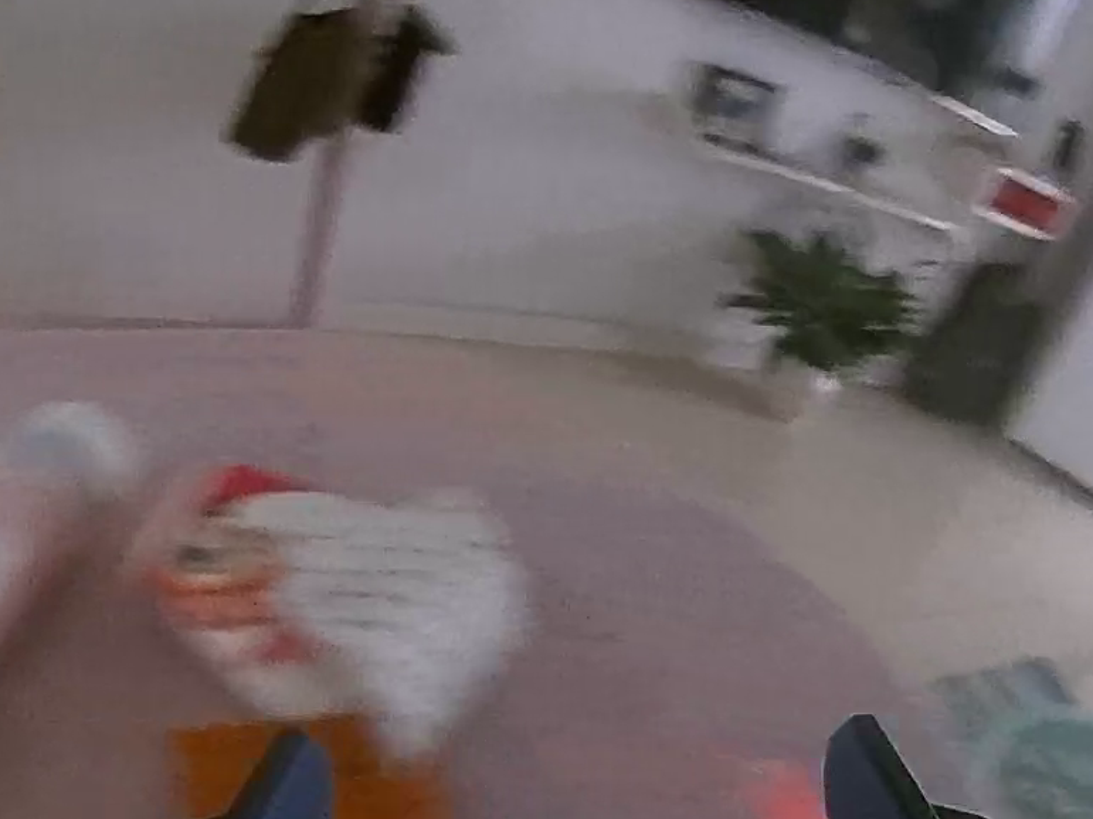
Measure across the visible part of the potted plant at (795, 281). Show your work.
True span: about 40.5 cm
Edges: (759, 229), (856, 369)
Span in the image = sqrt((856 - 759)^2 + (369 - 229)^2) = 170 px
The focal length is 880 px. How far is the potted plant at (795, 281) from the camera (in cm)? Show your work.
Depth = focal length * true span / span in the image = 880 * 40.5 / 170 = 209.6 cm
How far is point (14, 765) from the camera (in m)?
0.19
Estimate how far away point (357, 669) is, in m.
0.21
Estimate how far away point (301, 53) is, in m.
1.15
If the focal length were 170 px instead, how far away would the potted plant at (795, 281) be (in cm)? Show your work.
Depth = focal length * true span / span in the image = 170 * 40.5 / 170 = 40.5 cm
